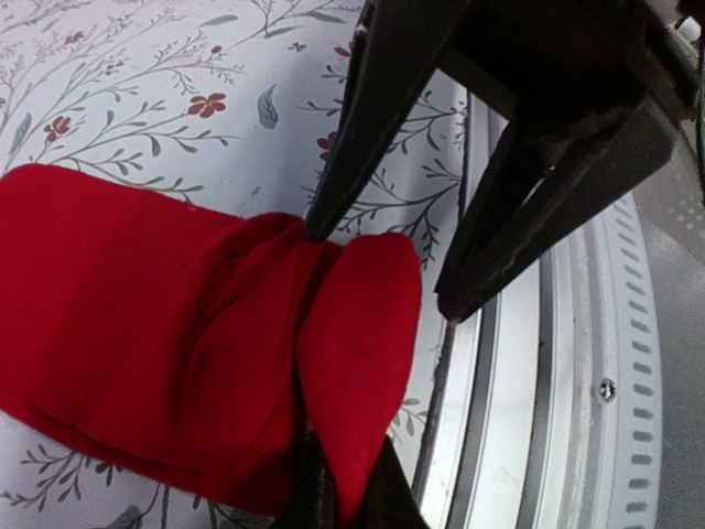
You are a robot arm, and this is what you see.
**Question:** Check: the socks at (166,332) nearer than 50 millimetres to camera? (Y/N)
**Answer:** N

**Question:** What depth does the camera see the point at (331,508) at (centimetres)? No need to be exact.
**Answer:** 7 centimetres

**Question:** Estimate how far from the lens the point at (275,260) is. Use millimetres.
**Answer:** 114 millimetres

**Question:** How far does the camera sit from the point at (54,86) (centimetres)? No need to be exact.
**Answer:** 14 centimetres

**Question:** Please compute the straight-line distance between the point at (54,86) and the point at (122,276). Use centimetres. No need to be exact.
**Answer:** 13 centimetres

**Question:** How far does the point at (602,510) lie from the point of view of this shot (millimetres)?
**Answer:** 103 millimetres

